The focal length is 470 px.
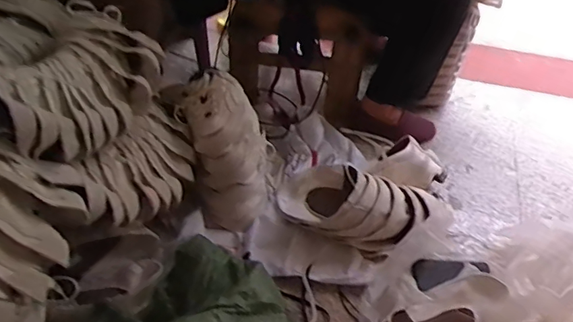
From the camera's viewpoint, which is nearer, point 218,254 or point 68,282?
point 68,282

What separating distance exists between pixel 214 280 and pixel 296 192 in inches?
12.16

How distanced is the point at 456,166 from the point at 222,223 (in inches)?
24.08

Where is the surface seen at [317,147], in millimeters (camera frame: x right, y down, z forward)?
(80, -33, 1180)

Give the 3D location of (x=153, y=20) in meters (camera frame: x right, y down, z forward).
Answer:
(-0.344, -0.363, 1.200)

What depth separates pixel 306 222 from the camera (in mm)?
984

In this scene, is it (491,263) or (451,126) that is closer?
(491,263)

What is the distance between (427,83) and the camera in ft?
4.025

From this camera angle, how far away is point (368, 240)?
950 millimetres

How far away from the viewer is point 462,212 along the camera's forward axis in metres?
1.099

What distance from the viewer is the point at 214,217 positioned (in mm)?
1065

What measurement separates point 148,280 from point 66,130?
27.5 cm

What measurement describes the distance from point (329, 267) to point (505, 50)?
46.58 inches

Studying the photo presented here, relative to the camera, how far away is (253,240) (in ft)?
3.343

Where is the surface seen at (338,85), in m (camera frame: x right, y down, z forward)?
(0.137, -0.200, 1.237)

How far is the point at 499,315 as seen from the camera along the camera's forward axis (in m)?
0.818

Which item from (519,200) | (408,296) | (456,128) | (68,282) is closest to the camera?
(68,282)

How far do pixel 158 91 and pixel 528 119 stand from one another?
3.392 ft

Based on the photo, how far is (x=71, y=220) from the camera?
0.690 metres

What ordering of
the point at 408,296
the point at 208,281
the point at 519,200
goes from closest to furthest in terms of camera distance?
the point at 208,281
the point at 408,296
the point at 519,200

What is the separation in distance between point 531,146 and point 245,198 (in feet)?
2.615

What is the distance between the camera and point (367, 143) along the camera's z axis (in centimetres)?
125.1

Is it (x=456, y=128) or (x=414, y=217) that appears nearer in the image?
(x=414, y=217)
